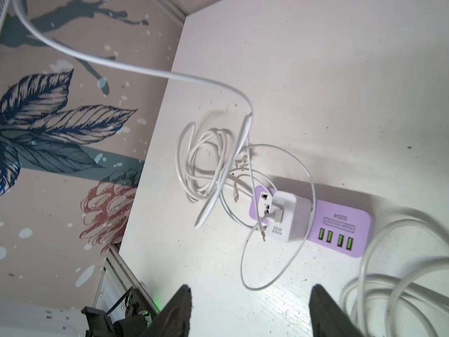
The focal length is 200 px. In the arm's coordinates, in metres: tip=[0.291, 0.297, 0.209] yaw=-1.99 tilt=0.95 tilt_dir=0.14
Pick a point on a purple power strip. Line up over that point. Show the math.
Purple power strip: pixel (344, 221)
Spot straight below the gripper: (346, 262)
Error right in the picture ≈ 0.010 m
Error up in the picture ≈ 0.043 m
Picture right, in the arm's axes = (cos(yaw), sin(yaw)) = (cos(-1.99), sin(-1.99)) = (-0.407, -0.913)
Picture up, in the arm's axes = (-sin(yaw), cos(yaw)) = (0.913, -0.407)
Move = error right × picture right + error up × picture up = 0.010 × (-0.407, -0.913) + 0.043 × (0.913, -0.407) = (0.035, -0.027) m
Goal = tip + move = (0.291, 0.297) + (0.035, -0.027) = (0.326, 0.270) m
Length of the move = √(0.035² + (-0.027)²) = 0.044 m
Lined up before moving (within 0.02 m)? 0.044 ≥ 0.02, so no
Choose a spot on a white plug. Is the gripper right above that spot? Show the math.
White plug: pixel (289, 205)
Spot straight below the gripper: (346, 262)
Error right in the picture ≈ -0.032 m
Error up in the picture ≈ 0.057 m
Picture right, in the arm's axes = (cos(yaw), sin(yaw)) = (cos(-1.99), sin(-1.99)) = (-0.407, -0.913)
Picture up, in the arm's axes = (-sin(yaw), cos(yaw)) = (0.913, -0.407)
Move = error right × picture right + error up × picture up = -0.032 × (-0.407, -0.913) + 0.057 × (0.913, -0.407) = (0.065, 0.006) m
Goal = tip + move = (0.291, 0.297) + (0.065, 0.006) = (0.356, 0.303) m
Length of the move = √(0.065² + 0.006²) = 0.065 m
Lined up (within 0.02 m)? 0.065 ≥ 0.02, so no
